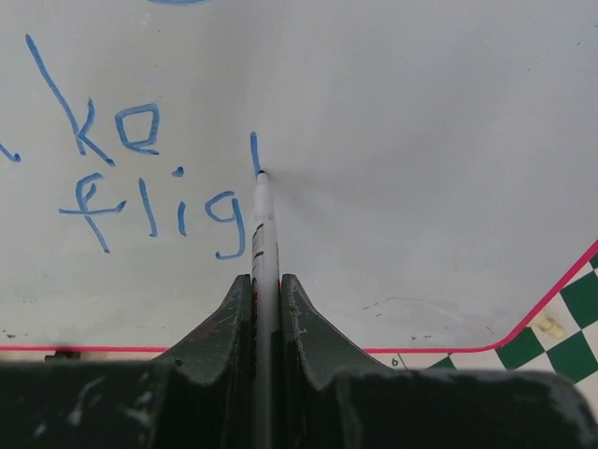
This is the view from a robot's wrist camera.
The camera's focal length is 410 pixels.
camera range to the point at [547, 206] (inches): 8.4
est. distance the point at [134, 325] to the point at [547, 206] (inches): 10.3
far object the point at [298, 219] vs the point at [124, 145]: point at [298, 219]
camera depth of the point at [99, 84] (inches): 6.0
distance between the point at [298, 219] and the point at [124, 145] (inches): 3.6
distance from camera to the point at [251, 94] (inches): 6.3
